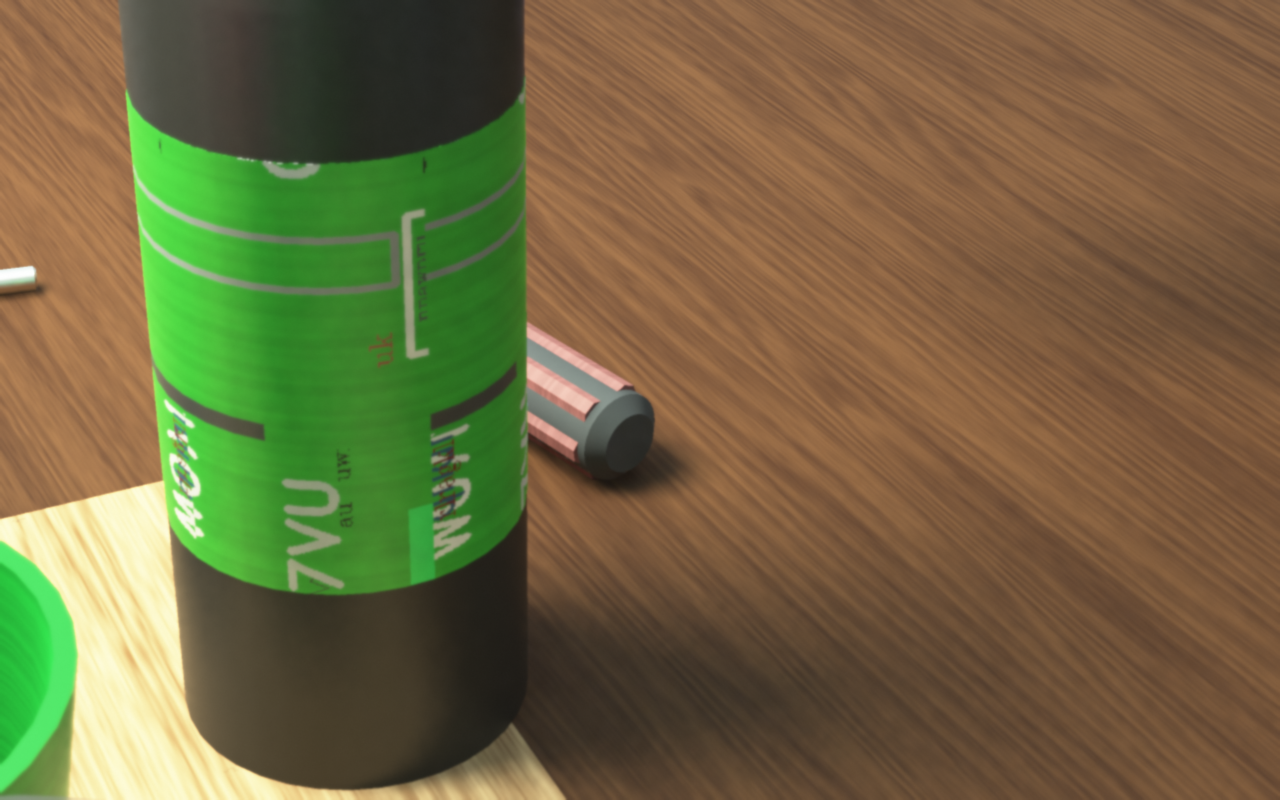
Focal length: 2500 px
For this image, determine the depth of pixel (538, 448). Use meters.
0.506
Estimate the camera's range to pixel (1127, 302). Use meters.
0.563
Would you say pixel (163, 260) sits under 0.22 m away from the camera? Write 1 for yes and 0 for no.
0
Taking depth into account, what's the distance between pixel (540, 387) and pixel (1161, 734) (meters)?
0.140
Which is further into the scene, pixel (1161, 734) or pixel (140, 325)?
pixel (140, 325)
